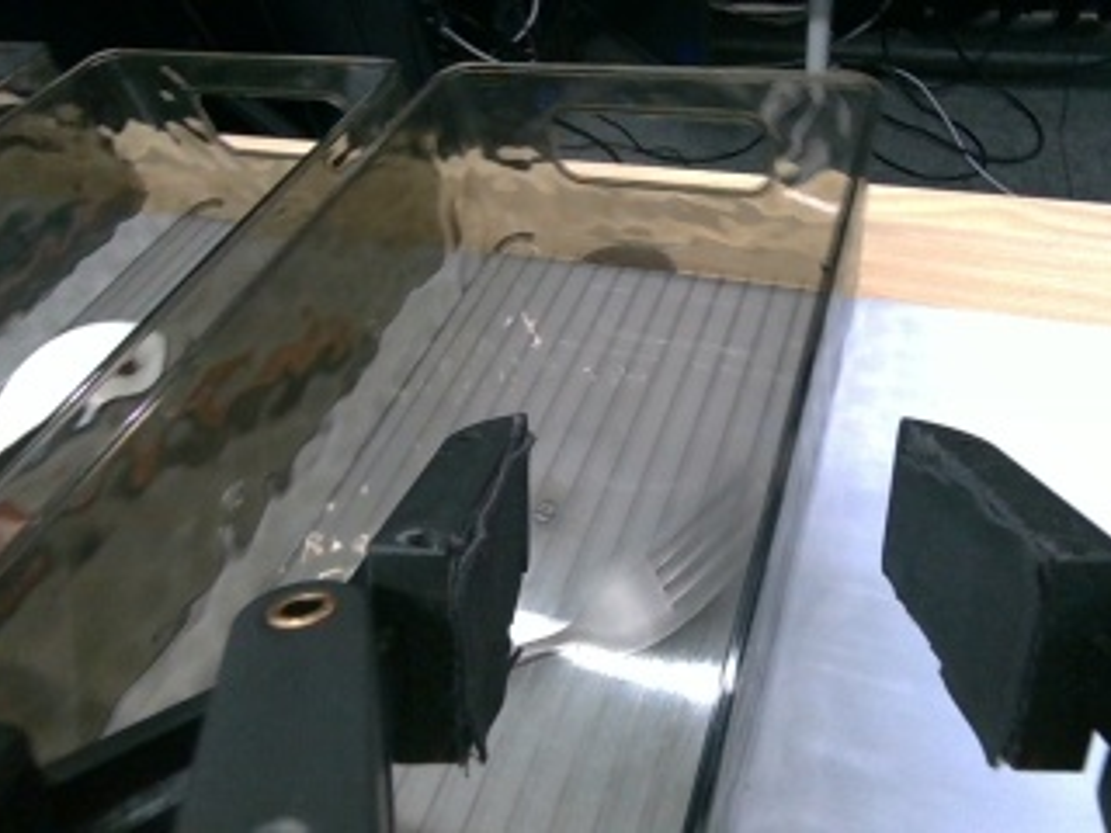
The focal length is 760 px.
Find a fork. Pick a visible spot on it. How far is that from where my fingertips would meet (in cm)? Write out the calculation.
Where the fingertips would meet: pixel (694, 461), depth ≈ 11.2 cm
Fork: pixel (664, 584), depth ≈ 21.6 cm
Ahead = object depth - fingertip depth = 21.6 - 11.2 = 10.4 cm
Right of the fingertips ≈ 0.0 cm
Down from the fingertips ≈ 4.2 cm
Straight-line distance = √(ahead² + right² + down²) = √(10.4² + 0.0² + 4.2²) = 11.2 cm
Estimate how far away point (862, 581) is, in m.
0.207
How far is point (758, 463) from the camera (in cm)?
23.7
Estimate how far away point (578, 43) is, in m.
1.705
